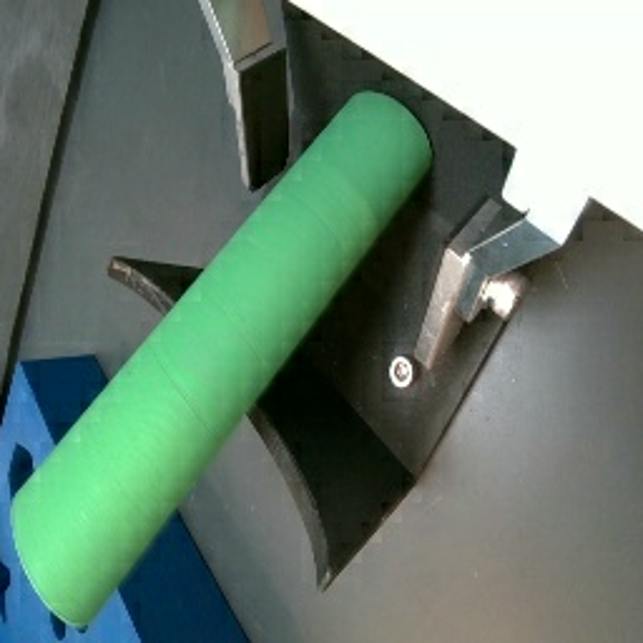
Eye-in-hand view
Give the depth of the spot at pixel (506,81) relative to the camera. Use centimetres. Roughly 6.6 centimetres.
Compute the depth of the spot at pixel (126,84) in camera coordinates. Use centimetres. Depth: 27.3 centimetres.
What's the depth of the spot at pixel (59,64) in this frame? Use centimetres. That's 29.6 centimetres.
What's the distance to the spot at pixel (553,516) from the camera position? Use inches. It's 5.5 inches away.
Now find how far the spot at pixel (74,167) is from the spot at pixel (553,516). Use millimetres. About 357 millimetres.
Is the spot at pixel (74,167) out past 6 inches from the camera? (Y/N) Y
